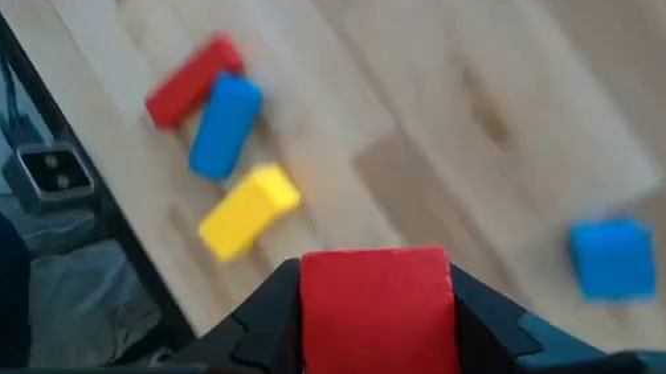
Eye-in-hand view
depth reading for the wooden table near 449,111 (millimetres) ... 246
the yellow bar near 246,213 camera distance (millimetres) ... 264
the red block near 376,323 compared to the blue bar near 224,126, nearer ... red block
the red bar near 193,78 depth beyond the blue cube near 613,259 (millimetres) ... 83
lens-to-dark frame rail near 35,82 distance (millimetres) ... 347
